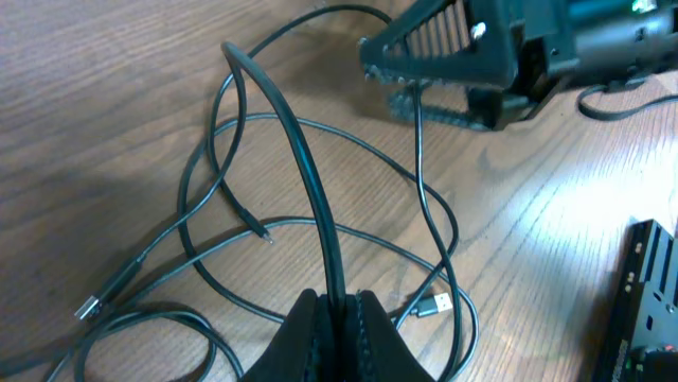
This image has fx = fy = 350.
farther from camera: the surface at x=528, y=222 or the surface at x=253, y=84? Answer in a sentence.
The surface at x=528, y=222 is the farther one.
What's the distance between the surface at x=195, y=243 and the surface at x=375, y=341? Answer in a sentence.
I get 19.9 cm.
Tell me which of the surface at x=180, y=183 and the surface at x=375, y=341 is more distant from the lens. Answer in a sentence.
The surface at x=180, y=183, it's more distant.
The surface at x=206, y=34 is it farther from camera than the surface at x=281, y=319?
Yes
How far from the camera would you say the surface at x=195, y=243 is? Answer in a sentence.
It's about 23.3 cm away.
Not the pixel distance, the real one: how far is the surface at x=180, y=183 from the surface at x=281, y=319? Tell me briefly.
roughly 11.9 cm
